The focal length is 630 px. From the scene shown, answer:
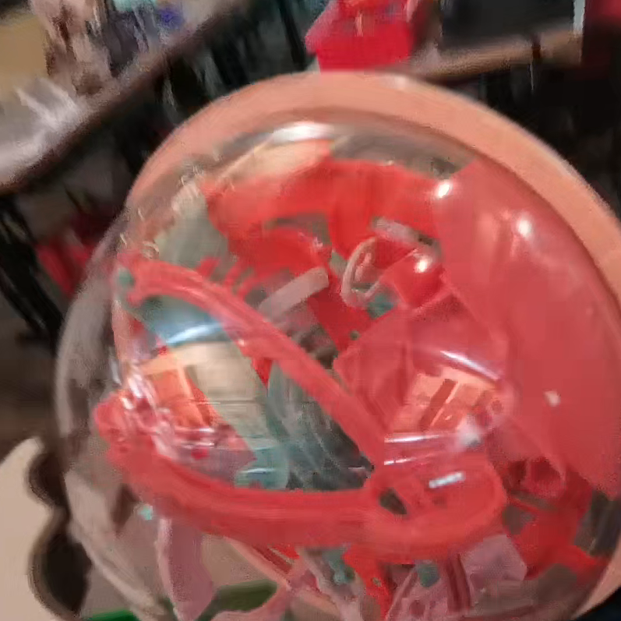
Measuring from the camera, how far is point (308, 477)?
4.80 inches

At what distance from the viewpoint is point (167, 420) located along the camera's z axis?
0.13 m

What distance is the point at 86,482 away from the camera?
14.3 centimetres

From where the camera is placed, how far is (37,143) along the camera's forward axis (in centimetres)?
264.1

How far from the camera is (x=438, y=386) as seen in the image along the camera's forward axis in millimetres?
122

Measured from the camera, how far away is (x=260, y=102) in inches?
5.82

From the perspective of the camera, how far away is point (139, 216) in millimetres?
148

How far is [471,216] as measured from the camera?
0.13m
